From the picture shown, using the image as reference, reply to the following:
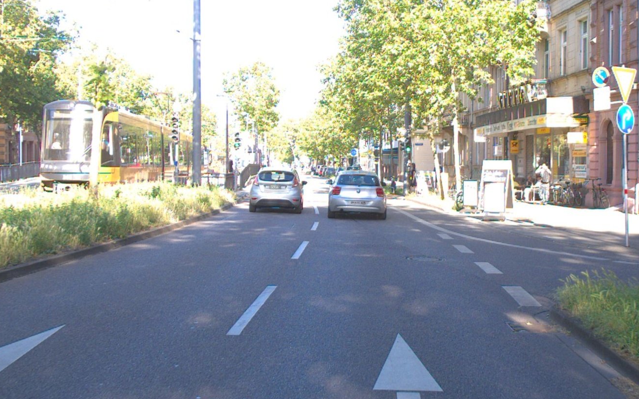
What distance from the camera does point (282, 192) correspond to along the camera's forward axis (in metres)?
24.7

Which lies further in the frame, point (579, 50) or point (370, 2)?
point (579, 50)

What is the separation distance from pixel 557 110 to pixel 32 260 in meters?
25.0

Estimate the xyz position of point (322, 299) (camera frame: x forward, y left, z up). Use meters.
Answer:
(9.27, -0.03, -1.11)

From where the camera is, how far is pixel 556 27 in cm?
3540

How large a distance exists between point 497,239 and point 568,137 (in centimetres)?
1524

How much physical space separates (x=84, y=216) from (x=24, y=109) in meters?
70.4

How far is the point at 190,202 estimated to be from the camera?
22724mm

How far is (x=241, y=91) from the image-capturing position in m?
70.9

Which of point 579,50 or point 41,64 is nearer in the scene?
point 579,50

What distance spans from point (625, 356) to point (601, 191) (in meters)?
24.6

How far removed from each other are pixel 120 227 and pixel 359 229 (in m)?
6.81

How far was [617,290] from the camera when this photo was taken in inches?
304

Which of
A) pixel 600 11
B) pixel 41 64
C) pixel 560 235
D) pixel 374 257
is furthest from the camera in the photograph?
pixel 41 64

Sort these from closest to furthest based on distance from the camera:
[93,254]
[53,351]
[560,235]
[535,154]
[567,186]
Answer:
[53,351] < [93,254] < [560,235] < [567,186] < [535,154]

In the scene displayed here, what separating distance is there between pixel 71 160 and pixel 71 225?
15.5m

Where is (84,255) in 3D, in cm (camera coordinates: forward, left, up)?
(1231, 359, -81)

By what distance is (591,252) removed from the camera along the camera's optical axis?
50.2 ft

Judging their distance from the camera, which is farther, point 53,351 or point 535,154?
point 535,154

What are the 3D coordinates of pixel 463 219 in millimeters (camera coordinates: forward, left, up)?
(25517, -4702, -610)

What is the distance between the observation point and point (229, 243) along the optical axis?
50.9 feet

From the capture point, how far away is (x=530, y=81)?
3592cm

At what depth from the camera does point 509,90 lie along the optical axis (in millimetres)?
37688
